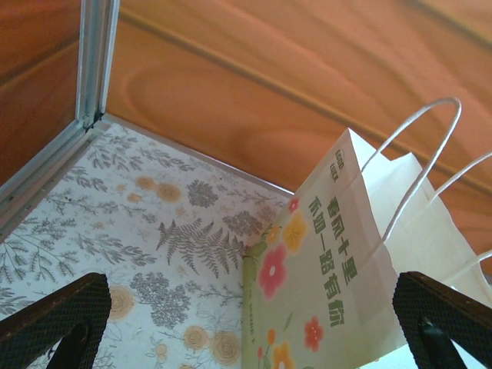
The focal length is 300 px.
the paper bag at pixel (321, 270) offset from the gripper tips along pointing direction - 14.5 cm
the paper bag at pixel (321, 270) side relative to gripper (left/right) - Right
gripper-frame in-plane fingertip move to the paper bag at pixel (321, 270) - Right by 6.7 cm, down by 12.6 cm
